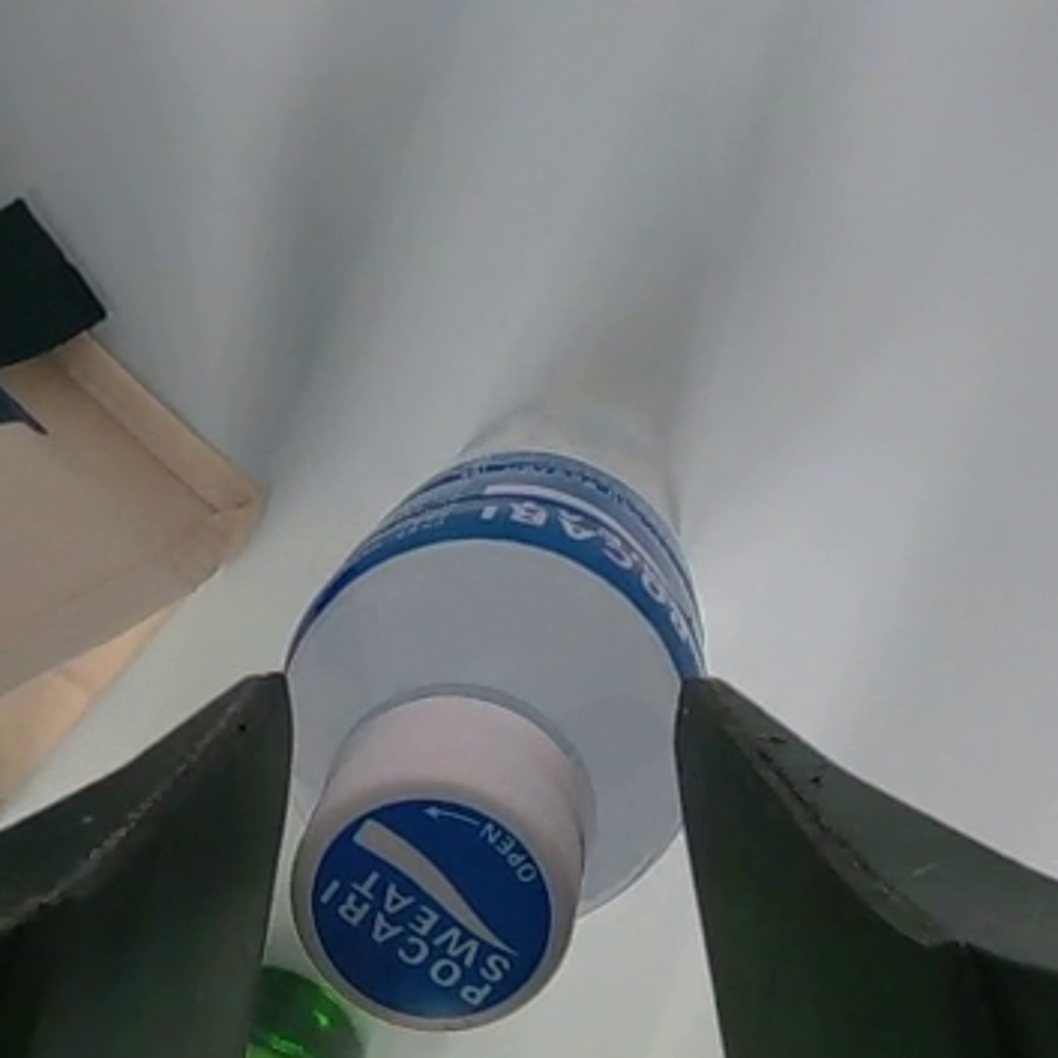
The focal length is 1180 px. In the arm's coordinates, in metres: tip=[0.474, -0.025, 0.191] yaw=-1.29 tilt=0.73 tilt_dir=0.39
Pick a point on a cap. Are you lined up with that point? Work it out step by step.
Cap: at (439, 858)
Going straight down, the gripper lands at: (480, 691)
Gap right in the picture ≈ -0.001 m
Gap up in the picture ≈ -0.008 m
Picture right, in the arm's axes = (cos(yaw), sin(yaw)) = (cos(-1.29), sin(-1.29)) = (0.277, -0.961)
Picture up, in the arm's axes = (-sin(yaw), cos(yaw)) = (0.961, 0.277)
Move = gap right · picture right + gap up · picture up = -0.001 · (0.277, -0.961) + (-0.008) · (0.961, 0.277) = (-0.008, -0.001) m
Goal = tip + move = (0.474, -0.025) + (-0.008, -0.001) = (0.466, -0.026) m
Distance to move = √((-0.008)² + (-0.001)²) = 0.008 m
Lined up (within 0.02 m)? 0.008 < 0.02, so yes
